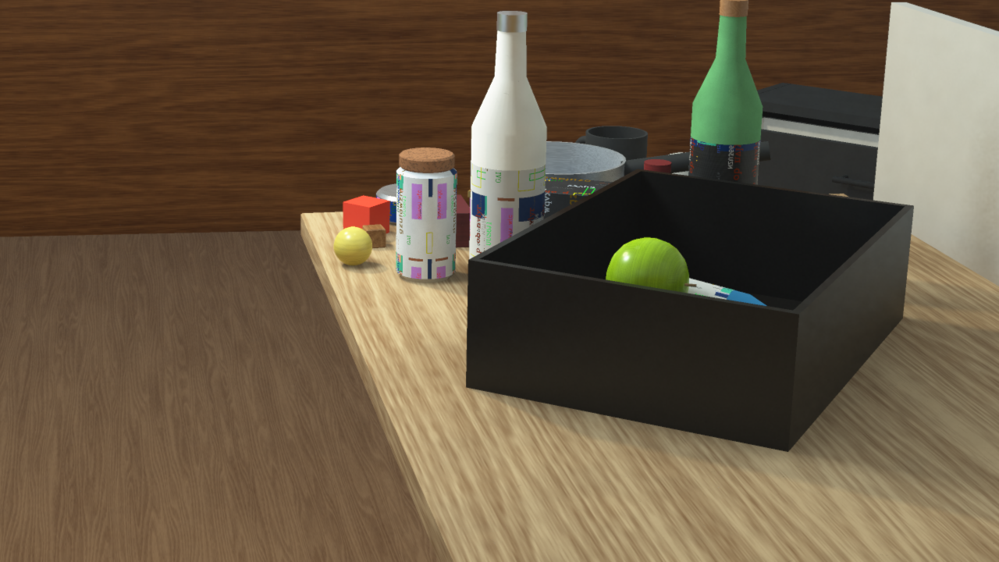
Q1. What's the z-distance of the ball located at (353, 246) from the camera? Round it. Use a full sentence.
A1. The z-distance from the camera to the ball located at (353, 246) is 1.8 meters.

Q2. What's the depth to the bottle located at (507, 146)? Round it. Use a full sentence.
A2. In this image, the depth of the bottle located at (507, 146) is roughly 1.7 meters.

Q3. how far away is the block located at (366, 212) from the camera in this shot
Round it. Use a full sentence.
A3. In this image, the depth of the block located at (366, 212) is roughly 2.0 meters.

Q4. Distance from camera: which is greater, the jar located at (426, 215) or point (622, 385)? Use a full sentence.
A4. Of the jar located at (426, 215) and point (622, 385), the one with the larger depth is the jar located at (426, 215).

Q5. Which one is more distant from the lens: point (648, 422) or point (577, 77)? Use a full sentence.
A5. Out of point (648, 422) and point (577, 77), the one further from the camera is point (577, 77).

